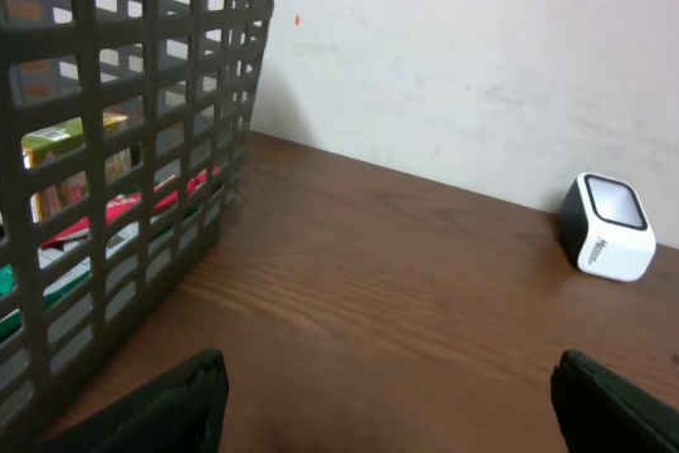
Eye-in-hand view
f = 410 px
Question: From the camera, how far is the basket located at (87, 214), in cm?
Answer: 18

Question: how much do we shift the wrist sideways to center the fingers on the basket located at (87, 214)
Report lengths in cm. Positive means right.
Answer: -13

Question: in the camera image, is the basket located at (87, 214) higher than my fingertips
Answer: yes

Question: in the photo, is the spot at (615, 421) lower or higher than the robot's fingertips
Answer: lower

